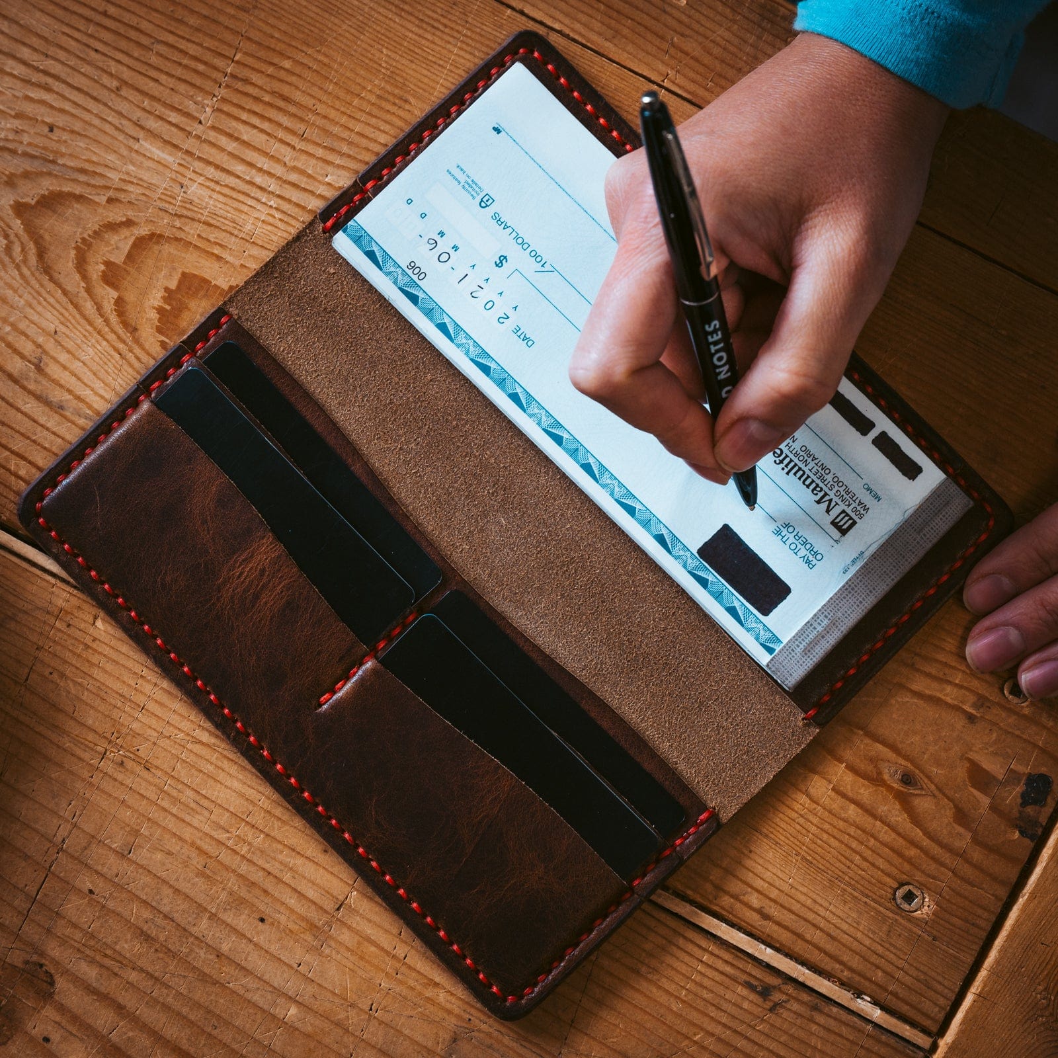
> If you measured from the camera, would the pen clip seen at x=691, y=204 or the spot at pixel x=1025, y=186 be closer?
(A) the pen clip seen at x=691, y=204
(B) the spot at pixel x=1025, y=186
(A) the pen clip seen at x=691, y=204
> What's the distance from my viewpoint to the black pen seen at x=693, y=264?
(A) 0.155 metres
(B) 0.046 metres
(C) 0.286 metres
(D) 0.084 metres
(C) 0.286 metres
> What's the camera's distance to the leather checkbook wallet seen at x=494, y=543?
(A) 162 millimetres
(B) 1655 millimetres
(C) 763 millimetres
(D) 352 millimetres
(D) 352 millimetres
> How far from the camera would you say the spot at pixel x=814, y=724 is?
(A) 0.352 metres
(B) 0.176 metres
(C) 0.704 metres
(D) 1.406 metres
(A) 0.352 metres
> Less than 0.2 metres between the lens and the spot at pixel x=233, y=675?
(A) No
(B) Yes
(A) No
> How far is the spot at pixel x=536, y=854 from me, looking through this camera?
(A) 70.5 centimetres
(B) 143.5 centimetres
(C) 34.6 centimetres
(C) 34.6 centimetres
